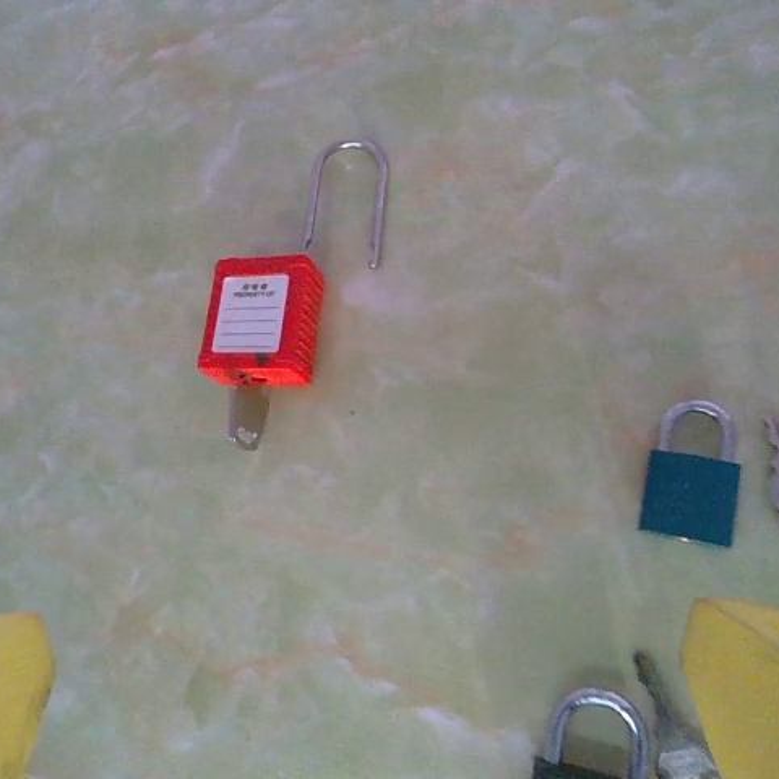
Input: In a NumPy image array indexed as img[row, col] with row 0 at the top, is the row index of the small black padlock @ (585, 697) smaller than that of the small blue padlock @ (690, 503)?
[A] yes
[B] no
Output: B
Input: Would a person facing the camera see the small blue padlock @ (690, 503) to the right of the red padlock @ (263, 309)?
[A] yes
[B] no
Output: B
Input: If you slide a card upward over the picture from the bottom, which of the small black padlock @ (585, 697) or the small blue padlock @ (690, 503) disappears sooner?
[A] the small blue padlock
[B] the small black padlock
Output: B
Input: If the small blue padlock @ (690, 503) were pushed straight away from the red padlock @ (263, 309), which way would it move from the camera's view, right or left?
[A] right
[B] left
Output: A
